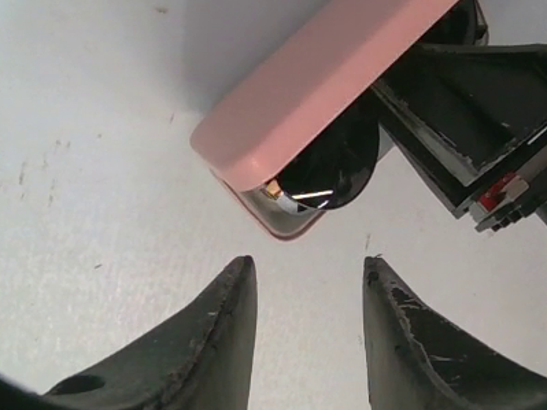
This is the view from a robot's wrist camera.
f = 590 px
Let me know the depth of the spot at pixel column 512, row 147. 220 millimetres
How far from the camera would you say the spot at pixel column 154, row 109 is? 261 millimetres
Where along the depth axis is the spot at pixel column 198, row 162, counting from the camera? 280 millimetres
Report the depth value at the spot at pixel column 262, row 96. 229 millimetres
